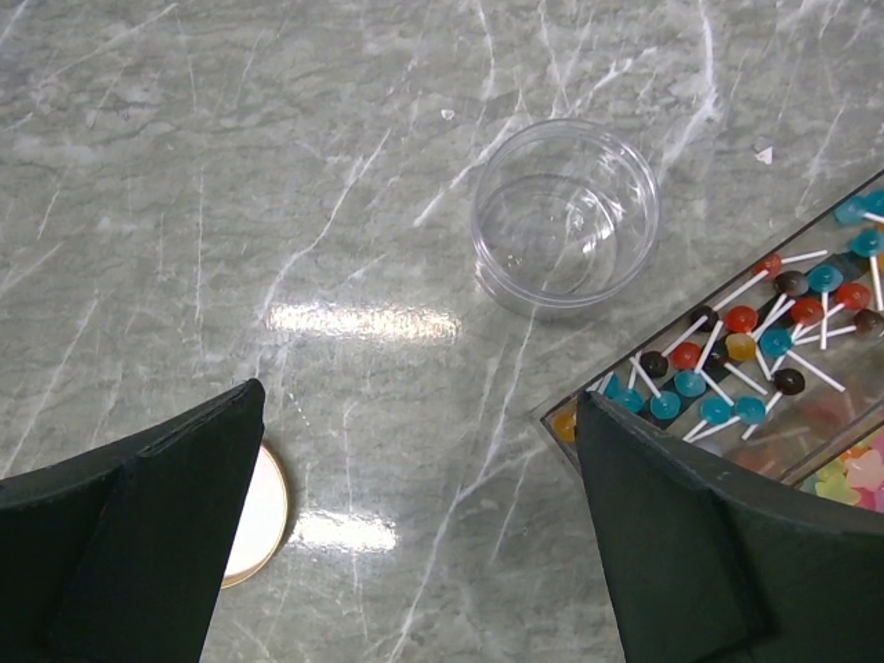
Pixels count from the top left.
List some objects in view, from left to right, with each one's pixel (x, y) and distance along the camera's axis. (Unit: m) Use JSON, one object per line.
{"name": "white round lid", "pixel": [263, 521], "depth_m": 0.282}
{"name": "clear plastic cup", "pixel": [565, 213], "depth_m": 0.296}
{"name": "colorful gummy candy", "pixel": [866, 471], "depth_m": 0.264}

